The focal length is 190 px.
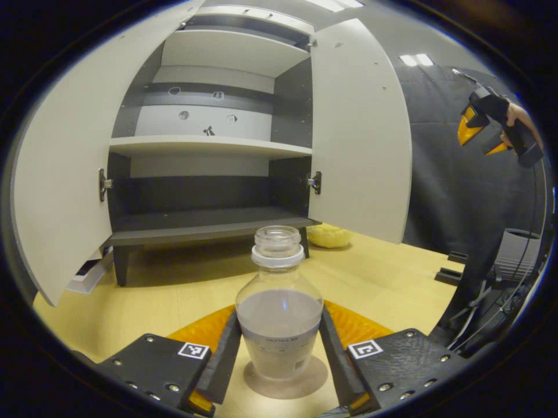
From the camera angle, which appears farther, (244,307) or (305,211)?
(305,211)

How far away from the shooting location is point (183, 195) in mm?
550

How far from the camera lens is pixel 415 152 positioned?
94.9 centimetres

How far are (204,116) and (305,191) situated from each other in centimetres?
45.1

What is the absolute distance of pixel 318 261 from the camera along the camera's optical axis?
48.2 cm

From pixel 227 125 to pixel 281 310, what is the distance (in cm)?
66.7

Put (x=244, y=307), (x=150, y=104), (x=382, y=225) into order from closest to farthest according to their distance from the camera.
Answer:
(x=244, y=307), (x=382, y=225), (x=150, y=104)

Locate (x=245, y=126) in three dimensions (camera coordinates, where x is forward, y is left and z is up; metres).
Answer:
(0.624, 0.122, 0.352)

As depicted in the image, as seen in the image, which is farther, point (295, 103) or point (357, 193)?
point (295, 103)

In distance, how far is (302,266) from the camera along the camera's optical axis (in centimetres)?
45.4

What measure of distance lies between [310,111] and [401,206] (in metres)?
0.39

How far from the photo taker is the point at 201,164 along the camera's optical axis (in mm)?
557

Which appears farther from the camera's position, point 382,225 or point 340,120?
point 340,120

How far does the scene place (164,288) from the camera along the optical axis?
30.3cm

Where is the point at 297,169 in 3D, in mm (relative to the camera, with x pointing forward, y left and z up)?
(532, -54, 131)

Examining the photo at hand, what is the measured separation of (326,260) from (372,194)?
0.26 meters

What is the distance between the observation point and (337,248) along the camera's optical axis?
0.56 m

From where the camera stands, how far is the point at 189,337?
0.07 m

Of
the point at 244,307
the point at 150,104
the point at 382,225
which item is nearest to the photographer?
the point at 244,307

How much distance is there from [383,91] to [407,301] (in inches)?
19.52

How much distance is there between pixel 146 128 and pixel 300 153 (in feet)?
1.67

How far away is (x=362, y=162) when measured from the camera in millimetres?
341

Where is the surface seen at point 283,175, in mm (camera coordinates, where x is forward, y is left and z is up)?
(597, -16, 126)
